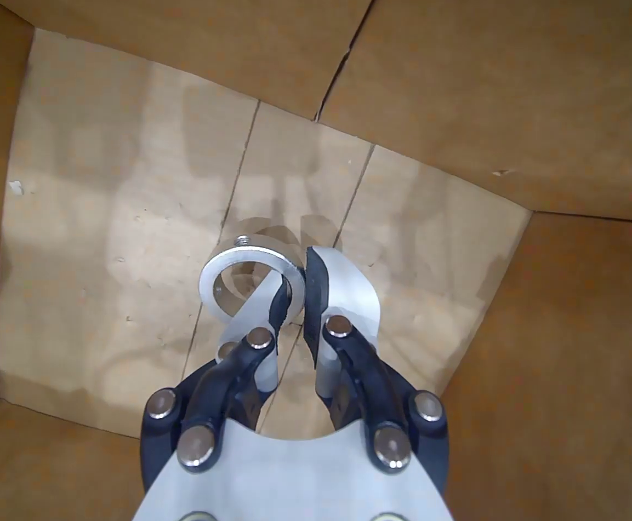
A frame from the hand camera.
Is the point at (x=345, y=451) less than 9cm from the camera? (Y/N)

Y

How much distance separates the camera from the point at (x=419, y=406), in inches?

Depth: 2.8in.

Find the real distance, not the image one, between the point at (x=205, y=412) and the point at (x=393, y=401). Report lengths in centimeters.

It comes to 4.7cm.

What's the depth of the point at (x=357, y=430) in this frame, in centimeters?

About 6.5cm.

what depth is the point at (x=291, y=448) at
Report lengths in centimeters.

That's 6.1cm.

